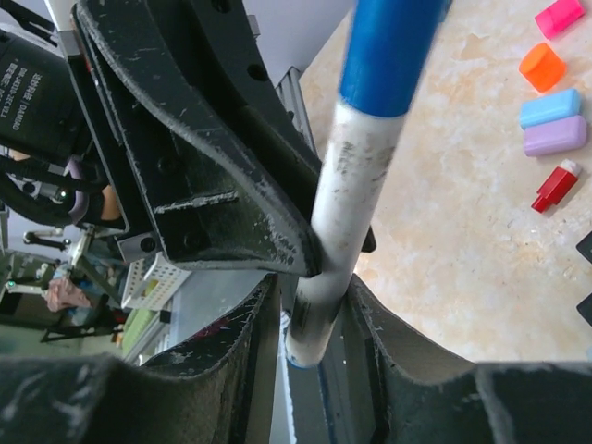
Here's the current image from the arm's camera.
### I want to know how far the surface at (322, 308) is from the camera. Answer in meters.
0.116 m

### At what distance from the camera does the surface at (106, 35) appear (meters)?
0.131 m

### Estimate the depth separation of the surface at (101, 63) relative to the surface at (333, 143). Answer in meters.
0.056 m

